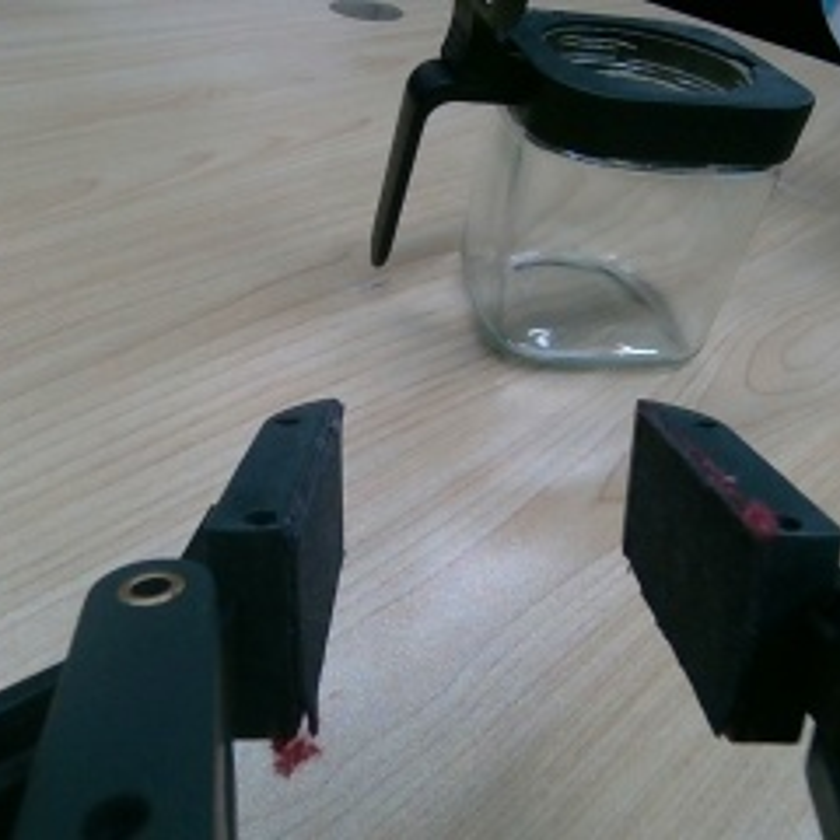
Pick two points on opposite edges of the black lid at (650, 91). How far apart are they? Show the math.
True span ≈ 6.9 cm
Edge pixels: (528, 80), (811, 107)
Span in the image = √((811 - 528)² + (107 - 80)²) = 284 px
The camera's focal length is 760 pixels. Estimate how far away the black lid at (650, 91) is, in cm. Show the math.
Depth = focal length × true span / span in the image = 760 × 6.9 / 284 = 18.5 cm
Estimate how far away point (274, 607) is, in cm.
7.3
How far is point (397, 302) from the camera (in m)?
0.248
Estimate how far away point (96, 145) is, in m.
0.309
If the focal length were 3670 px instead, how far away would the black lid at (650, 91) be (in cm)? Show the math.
Depth = focal length × true span / span in the image = 3670 × 6.9 / 284 = 89.2 cm
